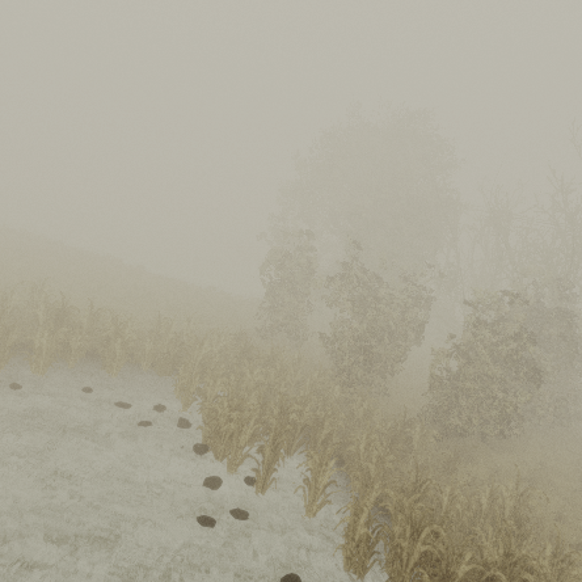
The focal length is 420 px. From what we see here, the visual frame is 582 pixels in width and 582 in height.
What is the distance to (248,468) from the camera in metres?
11.6

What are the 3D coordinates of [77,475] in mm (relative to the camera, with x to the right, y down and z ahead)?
(-4589, 3927, 9681)

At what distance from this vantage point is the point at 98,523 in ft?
28.4

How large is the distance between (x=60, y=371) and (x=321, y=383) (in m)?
8.40

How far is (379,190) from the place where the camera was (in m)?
28.8

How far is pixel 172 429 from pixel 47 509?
3920 millimetres

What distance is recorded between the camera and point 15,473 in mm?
9223

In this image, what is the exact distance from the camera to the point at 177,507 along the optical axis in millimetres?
9579

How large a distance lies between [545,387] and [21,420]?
18.9 m

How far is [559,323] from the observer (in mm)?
16554

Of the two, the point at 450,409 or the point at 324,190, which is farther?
the point at 324,190

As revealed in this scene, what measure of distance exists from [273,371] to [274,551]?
5.61m

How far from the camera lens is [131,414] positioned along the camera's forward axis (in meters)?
12.4

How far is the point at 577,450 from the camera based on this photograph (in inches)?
709

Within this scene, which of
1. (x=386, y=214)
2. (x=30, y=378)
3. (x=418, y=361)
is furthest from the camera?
(x=386, y=214)

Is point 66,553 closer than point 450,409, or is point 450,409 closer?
point 66,553

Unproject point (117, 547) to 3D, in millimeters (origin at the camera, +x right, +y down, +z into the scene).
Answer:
(-3150, 4627, 8272)

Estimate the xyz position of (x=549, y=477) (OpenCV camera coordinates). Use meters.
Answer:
(9.04, 6.41, 14.98)

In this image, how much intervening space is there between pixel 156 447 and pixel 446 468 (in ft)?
27.1

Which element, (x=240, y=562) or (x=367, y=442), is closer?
(x=240, y=562)

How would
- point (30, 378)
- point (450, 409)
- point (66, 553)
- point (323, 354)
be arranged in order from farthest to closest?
point (323, 354) > point (450, 409) > point (30, 378) > point (66, 553)
